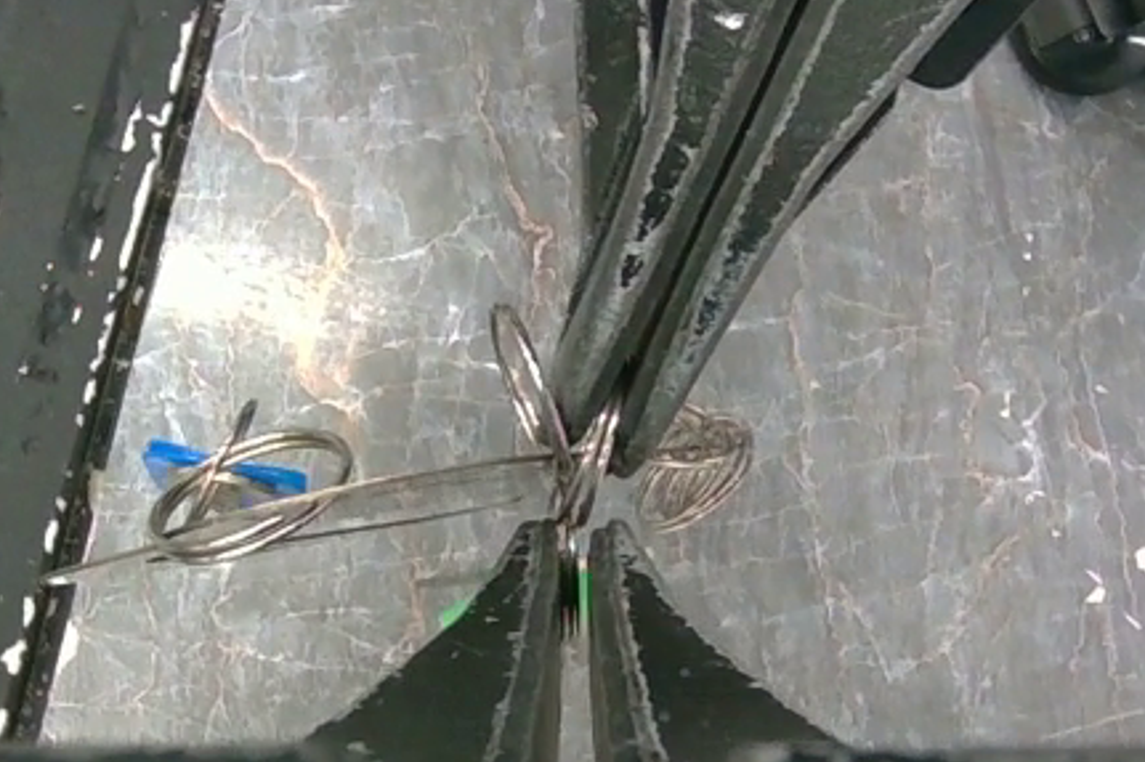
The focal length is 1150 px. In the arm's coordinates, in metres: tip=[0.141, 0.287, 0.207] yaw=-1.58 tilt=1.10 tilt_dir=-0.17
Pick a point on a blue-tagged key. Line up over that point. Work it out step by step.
Blue-tagged key: at (166, 455)
Spot straight below the gripper: (378, 593)
Offset right in the image ≈ -0.061 m
Offset up in the image ≈ 0.037 m
Image right, in the arm's axes = (cos(yaw), sin(yaw)) = (cos(-1.58), sin(-1.58)) = (-0.009, -1.000)
Image up, in the arm's axes = (-sin(yaw), cos(yaw)) = (1.000, -0.009)
Move = offset right × image right + offset up × image up = -0.061 × (-0.009, -1.000) + 0.037 × (1.000, -0.009) = (0.038, 0.061) m
Target = tip + move = (0.141, 0.287) + (0.038, 0.061) = (0.179, 0.348) m
Length of the move = √(0.038² + 0.061²) = 0.072 m
Lined up before the move (within 0.02 m)? 0.072 ≥ 0.02, so no
